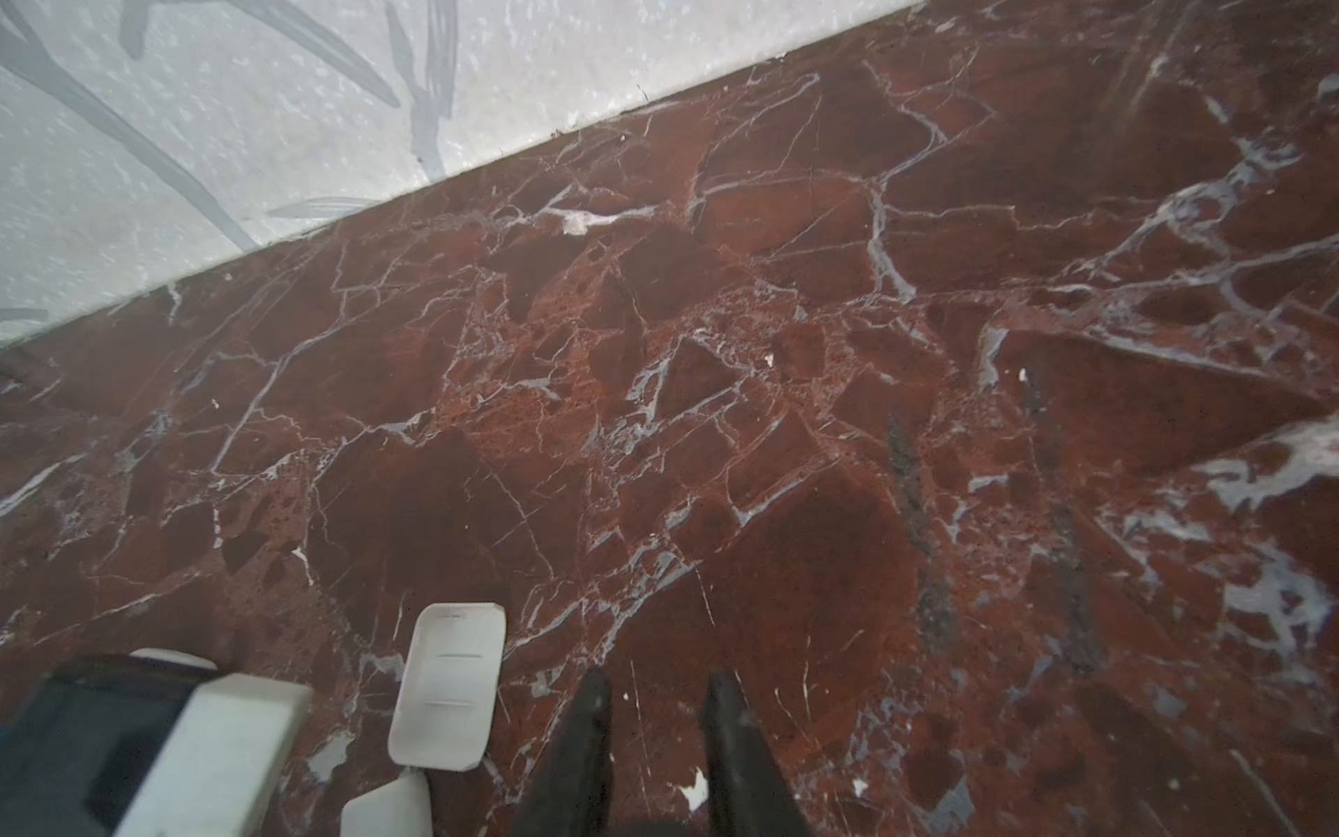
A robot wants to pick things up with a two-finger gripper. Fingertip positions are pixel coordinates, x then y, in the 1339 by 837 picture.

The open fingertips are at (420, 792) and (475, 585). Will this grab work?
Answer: Yes

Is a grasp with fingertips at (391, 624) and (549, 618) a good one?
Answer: Yes

